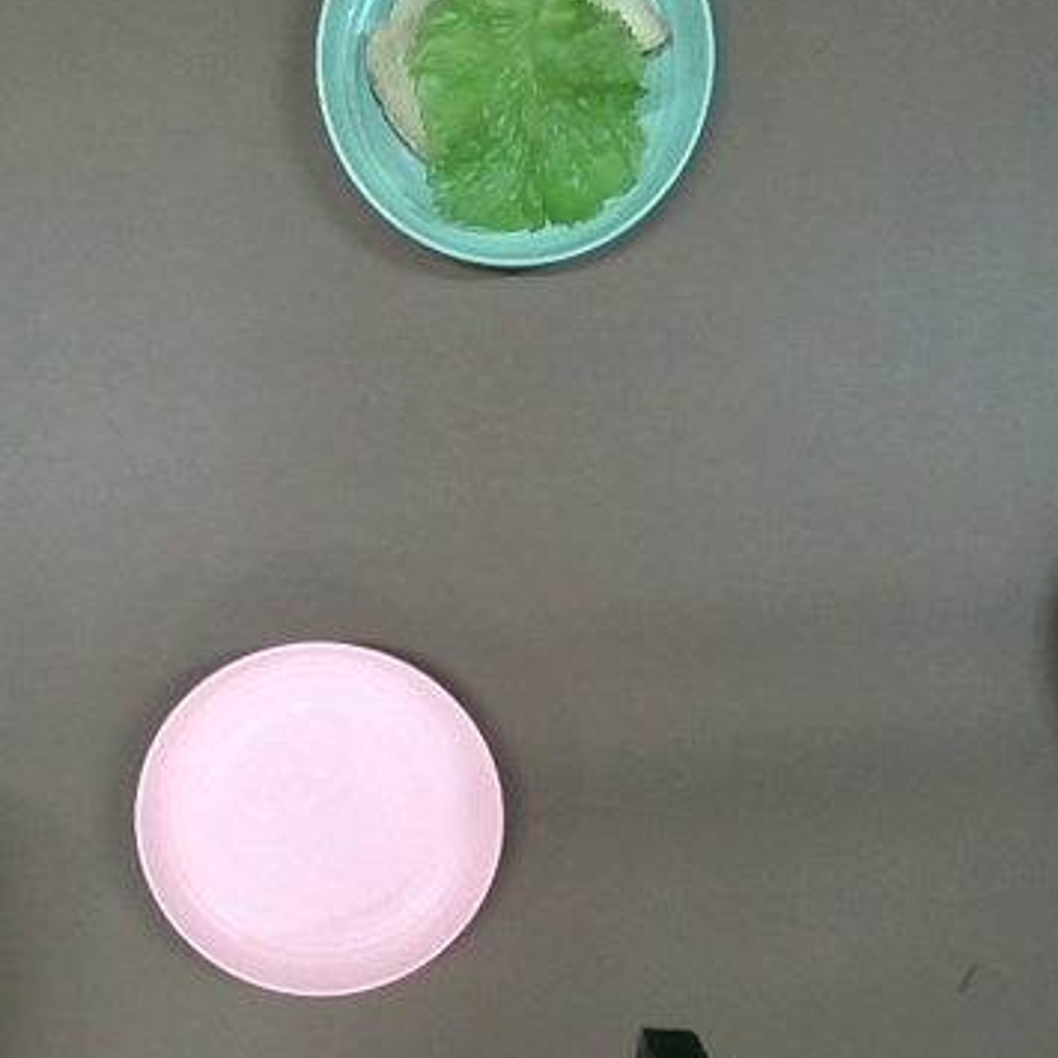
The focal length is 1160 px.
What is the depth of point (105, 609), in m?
0.627
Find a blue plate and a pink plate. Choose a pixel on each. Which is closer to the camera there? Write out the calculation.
Blue plate: pixel (672, 84), depth ≈ 56.6 cm
Pink plate: pixel (320, 800), depth ≈ 64.0 cm
Comparison: 56.6 < 64.0
Closer to the camera: blue plate
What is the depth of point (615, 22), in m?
0.541
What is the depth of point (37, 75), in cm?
58.6
